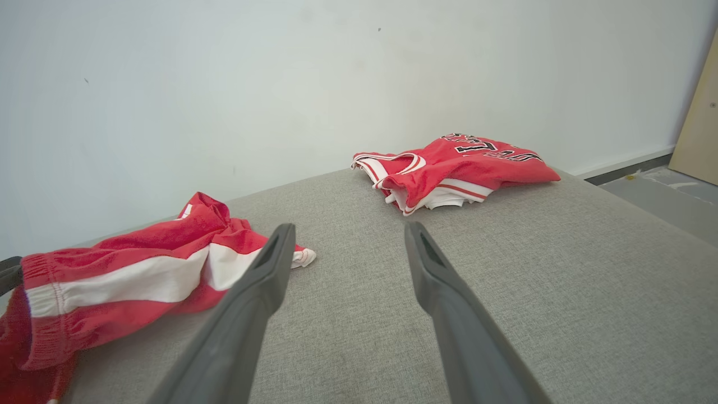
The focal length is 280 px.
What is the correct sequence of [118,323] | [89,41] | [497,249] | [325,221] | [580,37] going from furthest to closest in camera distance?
[580,37] > [89,41] > [325,221] > [497,249] > [118,323]

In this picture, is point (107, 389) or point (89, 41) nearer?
point (107, 389)

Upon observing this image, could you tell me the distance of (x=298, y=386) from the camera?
7.11 inches

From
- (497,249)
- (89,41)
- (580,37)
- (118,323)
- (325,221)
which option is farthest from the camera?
(580,37)

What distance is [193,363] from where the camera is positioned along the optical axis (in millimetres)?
57

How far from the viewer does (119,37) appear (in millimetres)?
481

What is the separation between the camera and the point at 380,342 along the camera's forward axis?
19.5cm

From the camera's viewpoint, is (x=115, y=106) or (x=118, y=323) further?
(x=115, y=106)

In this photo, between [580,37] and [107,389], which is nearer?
[107,389]

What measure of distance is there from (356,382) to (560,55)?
2.727ft

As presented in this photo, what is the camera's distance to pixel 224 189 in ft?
2.116

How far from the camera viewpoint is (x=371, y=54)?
0.568m

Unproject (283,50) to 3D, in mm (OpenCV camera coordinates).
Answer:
(-146, -341, 539)

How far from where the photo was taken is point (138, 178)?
601 mm

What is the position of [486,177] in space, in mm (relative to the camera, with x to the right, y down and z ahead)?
(131, -47, 277)

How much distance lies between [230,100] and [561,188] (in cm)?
59.6

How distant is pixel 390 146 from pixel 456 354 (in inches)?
25.21

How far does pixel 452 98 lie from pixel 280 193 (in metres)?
0.469

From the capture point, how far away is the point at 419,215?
11.96 inches

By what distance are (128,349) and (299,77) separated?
0.537 meters

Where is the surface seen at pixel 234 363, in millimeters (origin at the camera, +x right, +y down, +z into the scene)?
(-27, 31, 60)

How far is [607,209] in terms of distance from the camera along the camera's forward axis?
0.889ft

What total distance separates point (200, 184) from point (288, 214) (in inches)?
15.40
